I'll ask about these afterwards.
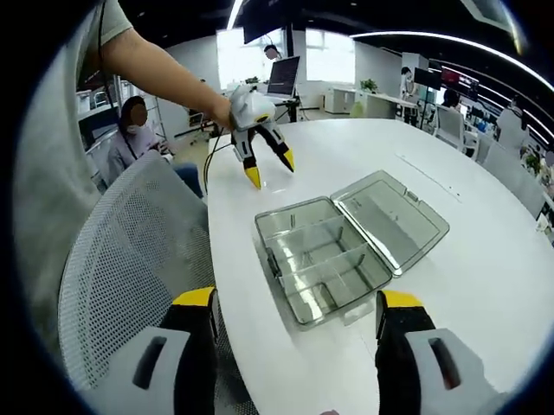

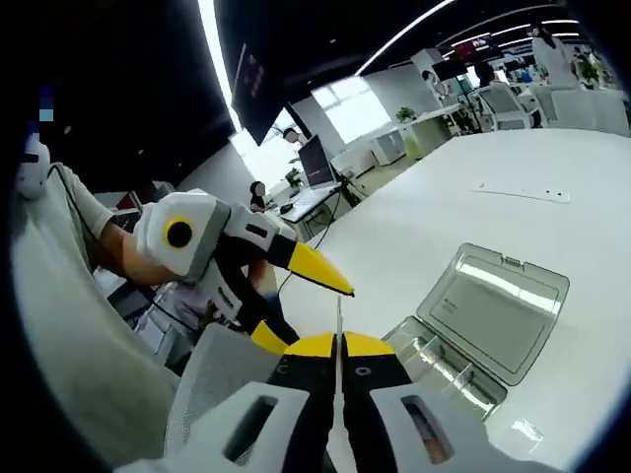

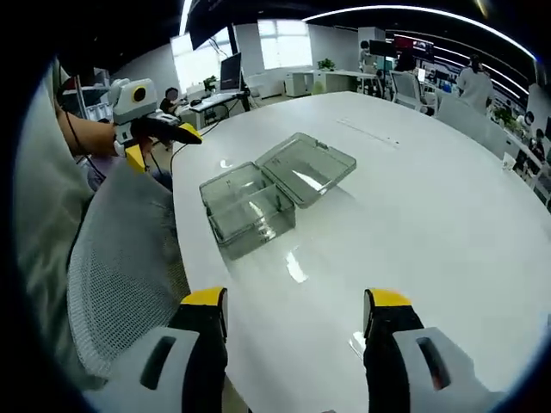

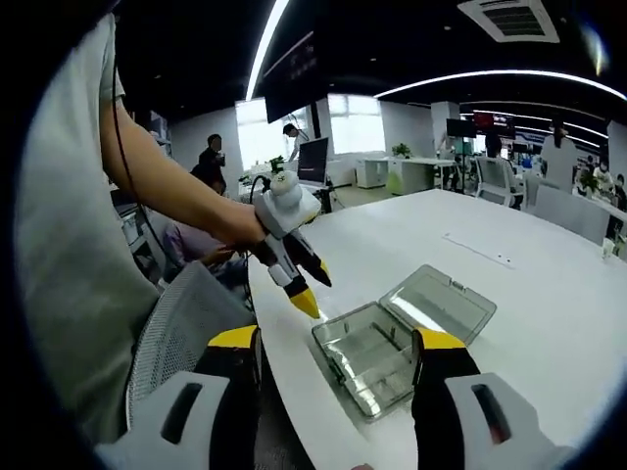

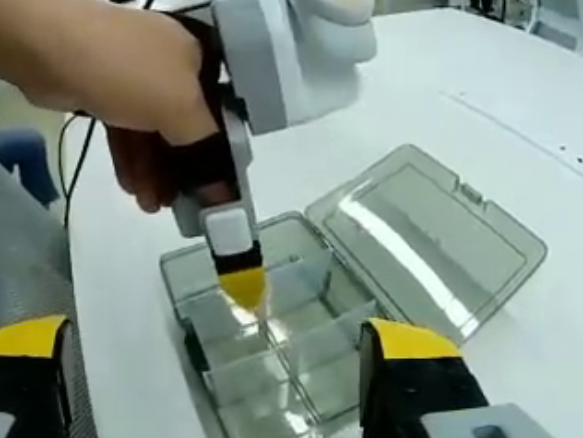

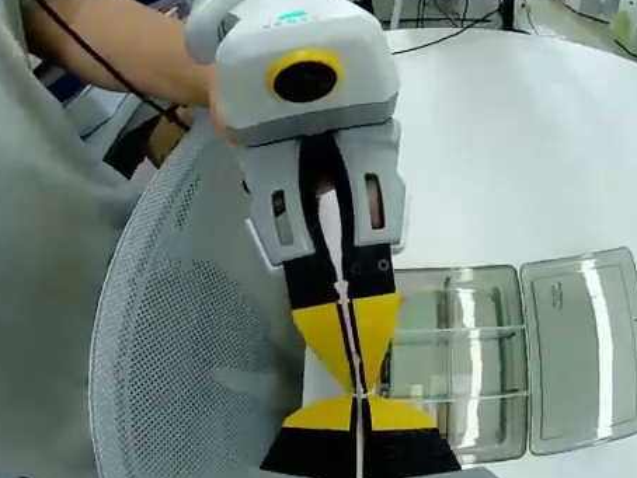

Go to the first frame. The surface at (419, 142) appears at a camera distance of 67.1 centimeters.
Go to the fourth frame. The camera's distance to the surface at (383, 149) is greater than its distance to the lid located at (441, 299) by 467.1 centimeters.
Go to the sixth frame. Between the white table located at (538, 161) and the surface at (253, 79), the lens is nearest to the surface at (253, 79).
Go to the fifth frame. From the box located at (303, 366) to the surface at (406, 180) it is 17.2 centimeters.
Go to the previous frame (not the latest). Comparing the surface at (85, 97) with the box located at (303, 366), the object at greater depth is the box located at (303, 366).
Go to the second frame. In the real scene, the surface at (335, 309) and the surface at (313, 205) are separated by 55.8 centimeters, point to point.
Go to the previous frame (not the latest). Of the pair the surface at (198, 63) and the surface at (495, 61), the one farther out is the surface at (495, 61).
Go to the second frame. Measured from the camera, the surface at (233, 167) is 359.3 centimeters away.
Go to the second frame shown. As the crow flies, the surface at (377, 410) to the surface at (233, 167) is 430.3 centimeters.
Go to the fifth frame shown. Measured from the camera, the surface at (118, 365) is 25.6 centimeters away.
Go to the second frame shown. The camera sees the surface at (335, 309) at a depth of 40.3 centimeters.
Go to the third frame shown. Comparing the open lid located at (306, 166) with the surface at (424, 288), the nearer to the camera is the surface at (424, 288).
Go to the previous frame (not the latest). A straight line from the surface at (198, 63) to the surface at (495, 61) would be 78.9 centimeters long.
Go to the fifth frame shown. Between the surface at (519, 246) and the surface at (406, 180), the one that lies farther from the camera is the surface at (406, 180).
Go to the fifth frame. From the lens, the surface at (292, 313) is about 29.6 centimeters away.
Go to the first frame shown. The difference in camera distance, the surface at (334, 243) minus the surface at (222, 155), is -28.6 centimeters.
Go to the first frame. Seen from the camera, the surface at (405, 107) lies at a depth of 295.0 centimeters.
